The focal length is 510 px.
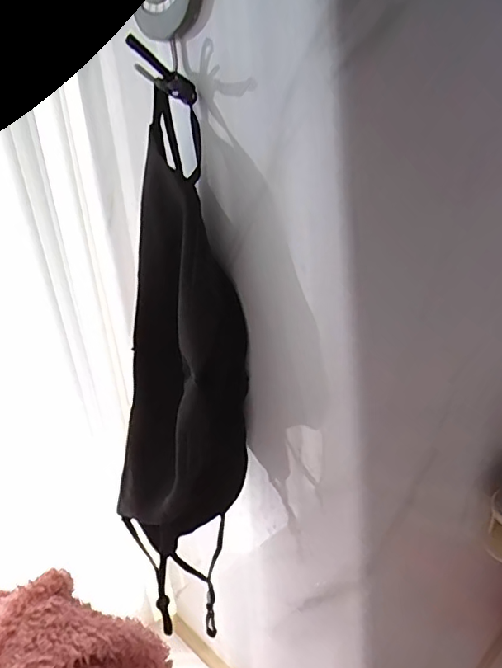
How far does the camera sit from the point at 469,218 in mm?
445

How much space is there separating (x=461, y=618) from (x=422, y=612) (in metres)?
0.036

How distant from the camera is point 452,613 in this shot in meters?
0.509

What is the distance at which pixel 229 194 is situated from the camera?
282 millimetres

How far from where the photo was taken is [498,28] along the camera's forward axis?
0.297m

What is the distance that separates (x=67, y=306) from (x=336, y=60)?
26.4 centimetres

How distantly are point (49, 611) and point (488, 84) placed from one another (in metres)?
0.377

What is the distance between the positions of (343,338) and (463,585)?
0.374m

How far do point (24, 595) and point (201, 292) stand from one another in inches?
6.22

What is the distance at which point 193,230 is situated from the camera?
0.871ft

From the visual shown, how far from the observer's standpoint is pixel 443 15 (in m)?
0.347

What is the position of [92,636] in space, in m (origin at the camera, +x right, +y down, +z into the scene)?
(-0.064, 0.121, 0.205)

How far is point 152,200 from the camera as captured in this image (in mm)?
288

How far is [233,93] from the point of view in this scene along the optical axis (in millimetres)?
282

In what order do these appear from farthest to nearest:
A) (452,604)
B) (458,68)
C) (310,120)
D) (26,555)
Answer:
(452,604) > (26,555) > (458,68) > (310,120)

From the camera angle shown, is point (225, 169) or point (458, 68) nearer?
point (225, 169)

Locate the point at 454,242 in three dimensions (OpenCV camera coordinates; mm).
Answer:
(191, -86, 480)

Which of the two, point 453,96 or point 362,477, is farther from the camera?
point 453,96

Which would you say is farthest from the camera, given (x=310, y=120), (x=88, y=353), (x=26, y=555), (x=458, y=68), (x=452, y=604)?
(x=452, y=604)

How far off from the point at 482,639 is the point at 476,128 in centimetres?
46.8

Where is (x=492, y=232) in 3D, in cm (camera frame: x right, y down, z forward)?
(20.5, -8.6, 43.5)

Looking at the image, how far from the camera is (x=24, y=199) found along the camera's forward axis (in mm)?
351

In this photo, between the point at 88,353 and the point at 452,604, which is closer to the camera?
the point at 88,353
